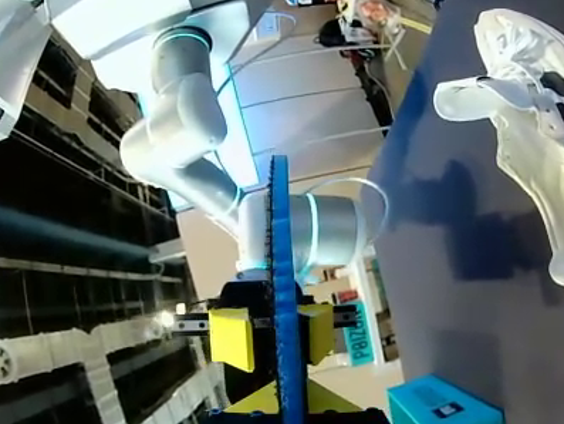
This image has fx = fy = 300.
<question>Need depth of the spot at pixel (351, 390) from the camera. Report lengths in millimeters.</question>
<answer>2244 mm</answer>
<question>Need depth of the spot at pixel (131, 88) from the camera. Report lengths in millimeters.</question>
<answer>608 mm</answer>
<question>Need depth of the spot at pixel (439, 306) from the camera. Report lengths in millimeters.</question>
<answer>590 mm</answer>
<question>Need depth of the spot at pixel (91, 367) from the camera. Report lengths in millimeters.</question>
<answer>3482 mm</answer>
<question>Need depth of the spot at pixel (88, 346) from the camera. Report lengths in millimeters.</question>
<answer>3576 mm</answer>
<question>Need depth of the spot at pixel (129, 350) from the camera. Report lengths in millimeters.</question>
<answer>4470 mm</answer>
